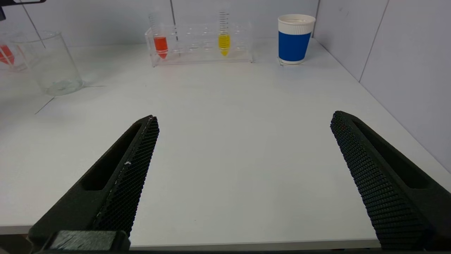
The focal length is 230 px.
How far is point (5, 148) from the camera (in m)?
0.326
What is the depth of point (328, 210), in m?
0.231
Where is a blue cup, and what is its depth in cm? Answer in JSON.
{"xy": [296, 24], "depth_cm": 45.4}
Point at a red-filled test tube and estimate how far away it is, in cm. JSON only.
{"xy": [160, 41], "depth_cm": 51.6}
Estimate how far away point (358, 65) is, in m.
0.443
